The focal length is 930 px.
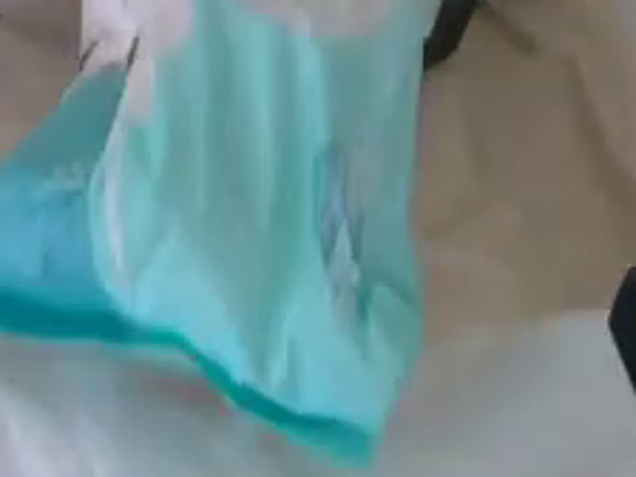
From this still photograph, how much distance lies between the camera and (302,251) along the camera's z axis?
0.17 m

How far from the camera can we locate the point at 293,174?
0.17m

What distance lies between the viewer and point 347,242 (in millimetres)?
174

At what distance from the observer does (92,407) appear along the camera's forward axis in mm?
192

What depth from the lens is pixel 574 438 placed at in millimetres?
216

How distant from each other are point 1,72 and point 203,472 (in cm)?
17.9

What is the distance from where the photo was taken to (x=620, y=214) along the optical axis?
0.996ft

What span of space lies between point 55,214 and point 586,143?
20.2 centimetres

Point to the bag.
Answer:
(623,259)

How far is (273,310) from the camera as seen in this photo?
0.17m

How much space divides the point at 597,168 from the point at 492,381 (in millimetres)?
110

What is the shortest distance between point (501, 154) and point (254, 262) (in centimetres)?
17.4

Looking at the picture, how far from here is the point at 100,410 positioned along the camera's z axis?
192 mm

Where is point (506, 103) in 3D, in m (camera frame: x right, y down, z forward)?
(0.063, -0.045, 0.336)

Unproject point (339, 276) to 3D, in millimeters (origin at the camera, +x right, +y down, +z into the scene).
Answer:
(4, 7, 173)
